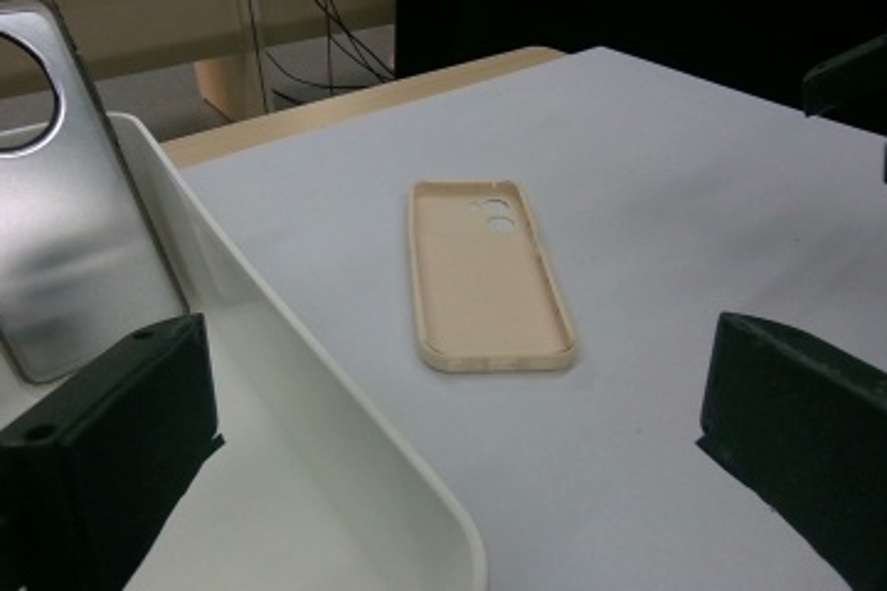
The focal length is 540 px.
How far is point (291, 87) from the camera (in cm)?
213.7
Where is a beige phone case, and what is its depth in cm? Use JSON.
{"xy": [489, 272], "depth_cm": 32.2}
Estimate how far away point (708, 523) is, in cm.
21.0
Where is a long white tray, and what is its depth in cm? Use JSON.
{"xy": [301, 395], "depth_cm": 18.1}
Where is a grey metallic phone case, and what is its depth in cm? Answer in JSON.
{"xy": [28, 215], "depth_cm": 23.9}
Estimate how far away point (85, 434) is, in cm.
6.1
